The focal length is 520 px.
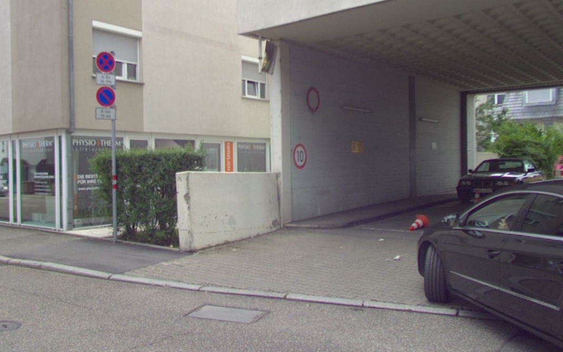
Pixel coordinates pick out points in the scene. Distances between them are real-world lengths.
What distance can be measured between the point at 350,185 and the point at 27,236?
797cm

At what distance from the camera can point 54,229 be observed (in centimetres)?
1313

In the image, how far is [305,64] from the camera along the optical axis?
11994 millimetres

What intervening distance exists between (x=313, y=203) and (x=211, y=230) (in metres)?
3.47

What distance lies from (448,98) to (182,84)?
32.3 ft

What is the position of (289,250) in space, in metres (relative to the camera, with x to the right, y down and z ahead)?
(0.12, 1.26, 9.24)

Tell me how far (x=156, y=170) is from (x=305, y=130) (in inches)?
153

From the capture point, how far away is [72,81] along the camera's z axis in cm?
1229

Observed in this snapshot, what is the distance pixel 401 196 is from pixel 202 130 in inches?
249

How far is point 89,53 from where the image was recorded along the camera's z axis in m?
12.8

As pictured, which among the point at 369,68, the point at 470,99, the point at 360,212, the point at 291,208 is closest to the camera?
the point at 291,208

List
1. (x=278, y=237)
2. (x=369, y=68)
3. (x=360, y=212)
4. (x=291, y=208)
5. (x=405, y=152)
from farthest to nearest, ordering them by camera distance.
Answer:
(x=405, y=152) → (x=369, y=68) → (x=360, y=212) → (x=291, y=208) → (x=278, y=237)

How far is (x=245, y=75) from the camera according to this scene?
1831cm

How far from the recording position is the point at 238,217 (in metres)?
10.1

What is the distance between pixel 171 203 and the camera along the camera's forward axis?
31.2ft

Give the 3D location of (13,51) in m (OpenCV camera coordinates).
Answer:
(-7.31, -3.30, 13.50)

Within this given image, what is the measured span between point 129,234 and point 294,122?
4.25m

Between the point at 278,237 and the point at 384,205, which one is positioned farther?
the point at 384,205

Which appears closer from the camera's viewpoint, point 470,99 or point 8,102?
point 8,102

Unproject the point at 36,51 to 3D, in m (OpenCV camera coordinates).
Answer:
(-6.32, -3.13, 12.81)

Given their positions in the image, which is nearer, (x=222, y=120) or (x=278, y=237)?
(x=278, y=237)

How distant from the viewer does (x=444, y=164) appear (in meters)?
19.3

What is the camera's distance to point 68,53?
483 inches
